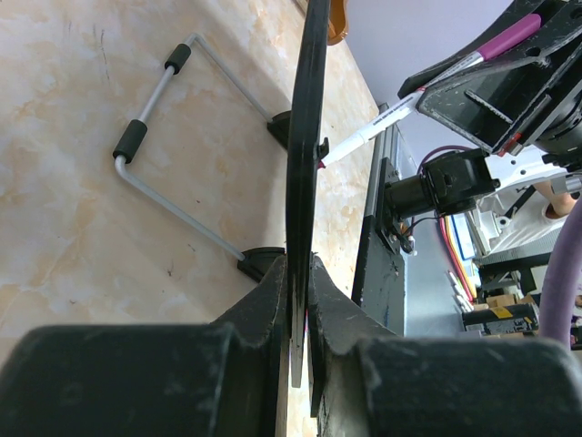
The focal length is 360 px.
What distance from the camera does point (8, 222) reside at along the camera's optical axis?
5.67 inches

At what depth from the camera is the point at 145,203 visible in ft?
0.66

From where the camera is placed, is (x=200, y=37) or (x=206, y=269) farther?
(x=200, y=37)

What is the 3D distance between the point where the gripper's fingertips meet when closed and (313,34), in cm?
9.2

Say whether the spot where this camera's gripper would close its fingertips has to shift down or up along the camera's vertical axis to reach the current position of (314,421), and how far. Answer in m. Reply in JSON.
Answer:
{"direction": "down", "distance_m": 0.141}

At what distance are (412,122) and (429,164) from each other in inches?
13.82

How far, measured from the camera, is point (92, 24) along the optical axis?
204 mm

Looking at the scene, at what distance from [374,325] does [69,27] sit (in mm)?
220

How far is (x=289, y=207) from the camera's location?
2.79 inches

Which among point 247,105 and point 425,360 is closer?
point 425,360

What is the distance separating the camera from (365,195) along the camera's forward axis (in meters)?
0.52

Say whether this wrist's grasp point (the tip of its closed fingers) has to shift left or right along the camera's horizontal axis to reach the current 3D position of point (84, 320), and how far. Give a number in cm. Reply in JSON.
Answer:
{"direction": "left", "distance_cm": 9.6}

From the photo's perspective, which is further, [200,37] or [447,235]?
[447,235]

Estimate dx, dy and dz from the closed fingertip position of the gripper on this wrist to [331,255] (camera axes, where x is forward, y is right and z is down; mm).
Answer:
(231, 37, 20)

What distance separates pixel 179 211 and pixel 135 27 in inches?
4.99

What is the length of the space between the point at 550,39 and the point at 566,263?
0.21 metres

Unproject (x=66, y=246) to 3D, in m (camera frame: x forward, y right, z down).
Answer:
(0.160, -0.104, 0.012)

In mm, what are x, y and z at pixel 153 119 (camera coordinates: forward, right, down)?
(223, -90, -63)

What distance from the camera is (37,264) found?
0.15m

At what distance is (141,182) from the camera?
0.655 feet

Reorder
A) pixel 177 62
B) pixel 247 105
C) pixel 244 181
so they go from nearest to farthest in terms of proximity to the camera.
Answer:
pixel 177 62 → pixel 244 181 → pixel 247 105

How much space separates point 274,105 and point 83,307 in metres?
0.27

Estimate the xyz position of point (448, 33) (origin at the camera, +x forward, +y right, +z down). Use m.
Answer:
(0.671, 0.292, -0.355)

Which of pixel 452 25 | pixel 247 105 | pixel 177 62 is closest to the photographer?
pixel 177 62

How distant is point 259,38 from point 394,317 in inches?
14.67

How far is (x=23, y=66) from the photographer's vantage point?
0.17 m

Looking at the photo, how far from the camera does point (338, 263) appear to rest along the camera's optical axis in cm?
39.0
